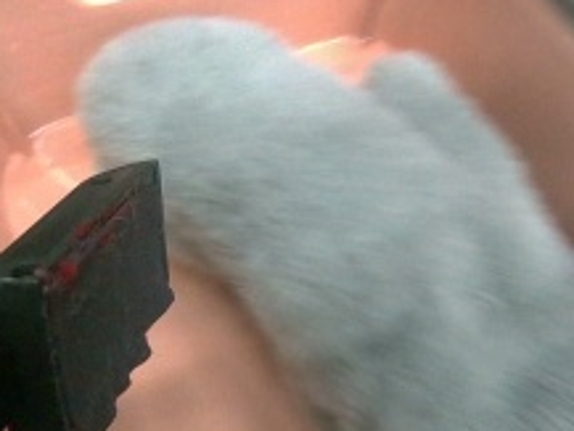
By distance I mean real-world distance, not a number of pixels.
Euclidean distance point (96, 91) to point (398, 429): 5 in
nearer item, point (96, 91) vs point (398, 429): Point (398, 429)
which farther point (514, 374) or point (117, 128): Point (117, 128)
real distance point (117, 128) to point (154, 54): 1 in
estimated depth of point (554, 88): 7 in
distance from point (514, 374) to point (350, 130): 3 in
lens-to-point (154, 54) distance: 7 in
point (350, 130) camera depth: 6 in
